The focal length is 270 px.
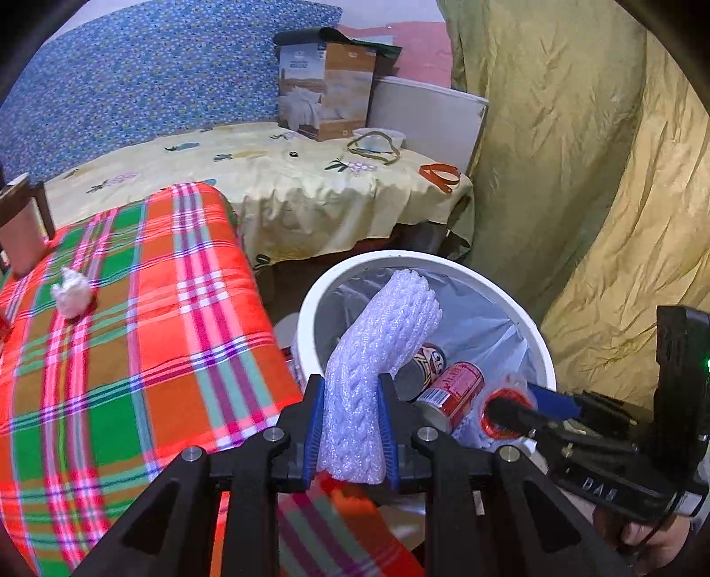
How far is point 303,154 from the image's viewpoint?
0.801m

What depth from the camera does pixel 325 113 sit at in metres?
0.980

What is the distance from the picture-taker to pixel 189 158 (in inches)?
27.95

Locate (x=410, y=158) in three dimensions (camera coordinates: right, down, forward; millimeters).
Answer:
(229, -603, 945)

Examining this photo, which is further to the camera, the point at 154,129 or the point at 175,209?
the point at 154,129

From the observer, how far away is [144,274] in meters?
0.210

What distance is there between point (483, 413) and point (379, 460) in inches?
3.65

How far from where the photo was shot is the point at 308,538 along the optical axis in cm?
10.5

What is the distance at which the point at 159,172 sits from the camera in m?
0.606

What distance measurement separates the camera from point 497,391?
5.97 inches

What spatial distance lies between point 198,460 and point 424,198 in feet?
2.865

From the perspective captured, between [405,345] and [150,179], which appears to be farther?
[150,179]

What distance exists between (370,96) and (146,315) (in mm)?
1477

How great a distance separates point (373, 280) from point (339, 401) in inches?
8.23

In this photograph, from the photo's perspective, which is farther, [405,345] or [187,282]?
[187,282]

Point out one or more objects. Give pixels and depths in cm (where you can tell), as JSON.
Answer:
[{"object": "white foam net sleeve", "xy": [377, 351]}, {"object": "yellow sheet", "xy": [311, 178], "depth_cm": 62.5}, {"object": "white trash bin", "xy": [417, 260], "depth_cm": 30.1}, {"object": "crumpled tissue", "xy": [71, 289]}, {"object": "yellow curtain", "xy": [577, 178]}, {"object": "plaid table", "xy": [133, 355], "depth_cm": 15.3}]

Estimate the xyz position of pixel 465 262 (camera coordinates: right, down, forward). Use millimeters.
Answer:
(459, -195, 1030)

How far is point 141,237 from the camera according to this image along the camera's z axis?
249 mm
